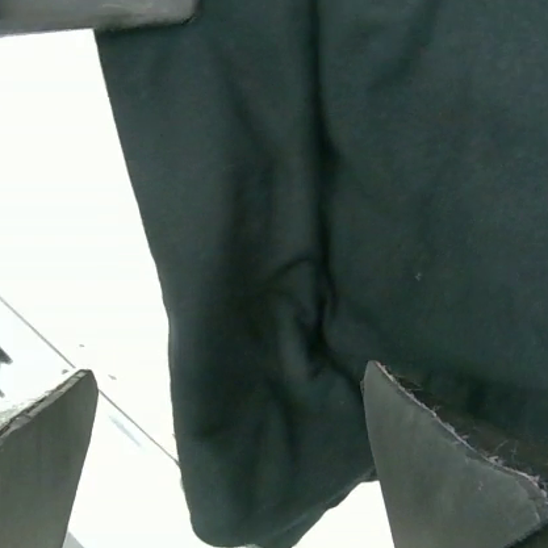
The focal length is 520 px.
What is the forward (approach-axis) distance from the jaw tips to the black cloth near (411, 182)? 7.3 cm
Determine whether the black cloth near (411, 182) is positioned to the right of the gripper in the frame. Return a boolean. True
